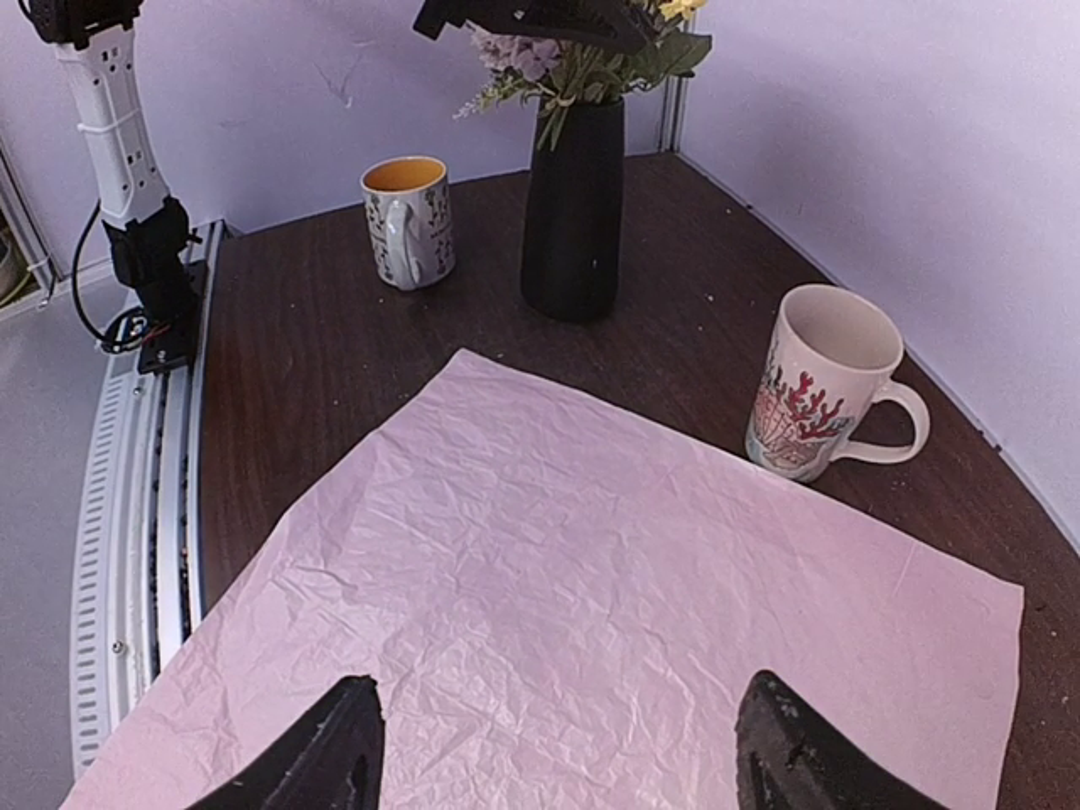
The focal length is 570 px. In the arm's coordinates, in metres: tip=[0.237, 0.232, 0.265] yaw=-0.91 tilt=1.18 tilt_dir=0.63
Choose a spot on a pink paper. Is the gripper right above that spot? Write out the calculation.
Pink paper: at (561, 581)
Where the gripper would land: (535, 802)
Error right in the picture ≈ 0.017 m
Error up in the picture ≈ 0.148 m
Picture right, in the arm's axes = (cos(yaw), sin(yaw)) = (cos(-0.91), sin(-0.91)) = (0.614, -0.790)
Picture up, in the arm's axes = (-sin(yaw), cos(yaw)) = (0.790, 0.614)
Move = error right · picture right + error up · picture up = 0.017 · (0.614, -0.790) + 0.148 · (0.790, 0.614) = (0.127, 0.077) m
Target = tip + move = (0.237, 0.232) + (0.127, 0.077) = (0.364, 0.309) m
Length of the move = √(0.127² + 0.077²) = 0.149 m
Lined up (within 0.02 m)? 0.149 ≥ 0.02, so no
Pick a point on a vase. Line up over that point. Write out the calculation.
Vase: at (576, 184)
Where the gripper would land: (535, 802)
Error right in the picture ≈ 0.029 m
Error up in the picture ≈ 0.418 m
Picture right, in the arm's axes = (cos(yaw), sin(yaw)) = (cos(-0.91), sin(-0.91)) = (0.614, -0.790)
Picture up, in the arm's axes = (-sin(yaw), cos(yaw)) = (0.790, 0.614)
Move = error right · picture right + error up · picture up = 0.029 · (0.614, -0.790) + 0.418 · (0.790, 0.614) = (0.348, 0.234) m
Target = tip + move = (0.237, 0.232) + (0.348, 0.234) = (0.585, 0.466) m
Length of the move = √(0.348² + 0.234²) = 0.419 m
Lined up before moving (within 0.02 m)? 0.419 ≥ 0.02, so no
